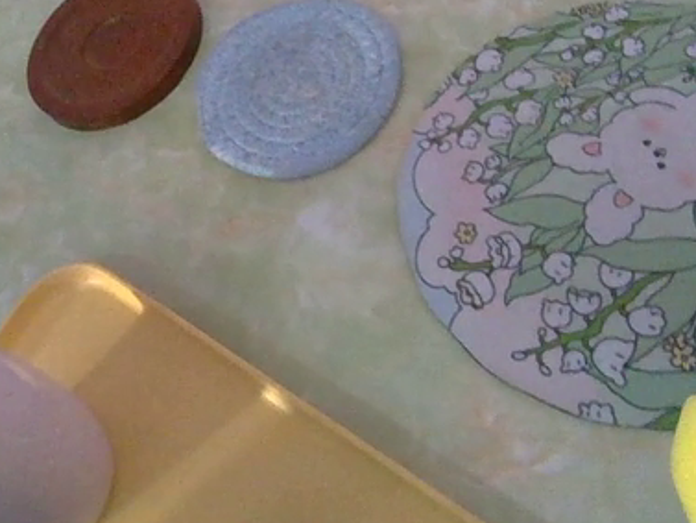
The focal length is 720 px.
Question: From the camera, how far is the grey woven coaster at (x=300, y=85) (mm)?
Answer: 352 millimeters

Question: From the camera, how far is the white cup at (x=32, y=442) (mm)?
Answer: 233 millimeters

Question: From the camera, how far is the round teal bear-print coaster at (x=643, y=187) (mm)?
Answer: 276 millimeters

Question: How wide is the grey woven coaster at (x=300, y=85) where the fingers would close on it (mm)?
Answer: 103 millimeters

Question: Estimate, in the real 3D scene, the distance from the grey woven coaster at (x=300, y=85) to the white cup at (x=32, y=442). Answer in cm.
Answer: 20 centimeters

